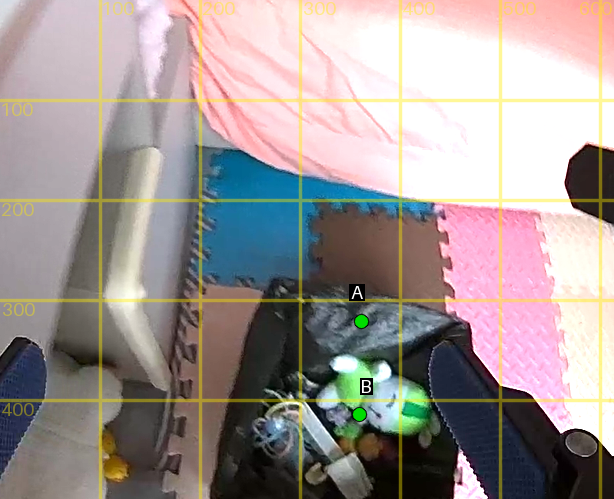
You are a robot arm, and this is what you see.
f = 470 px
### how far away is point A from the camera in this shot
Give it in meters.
0.702 m.

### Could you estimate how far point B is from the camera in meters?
0.780 m.

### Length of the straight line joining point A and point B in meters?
0.191 m.

